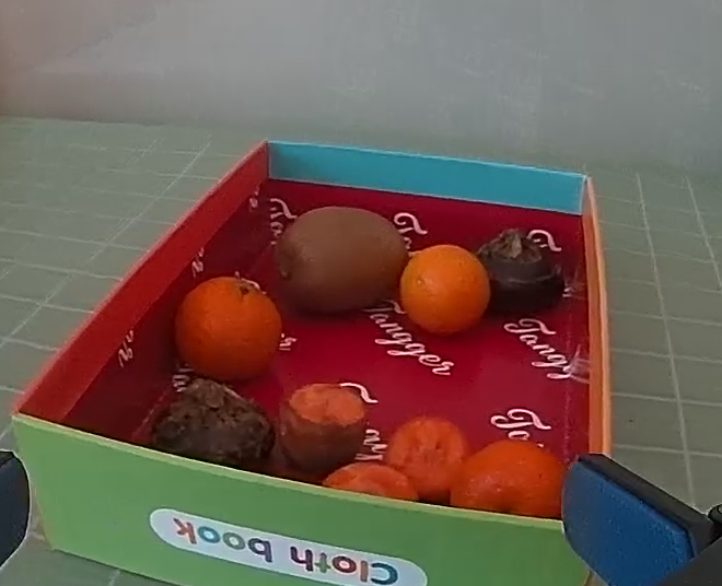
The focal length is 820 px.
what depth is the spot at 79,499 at It's 22.0 cm away.
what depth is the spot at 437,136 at It's 59.7 cm away.
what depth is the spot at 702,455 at It's 29.3 cm away.
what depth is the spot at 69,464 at It's 21.3 cm away.
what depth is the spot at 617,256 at It's 43.2 cm away.
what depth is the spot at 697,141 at It's 55.0 cm away.
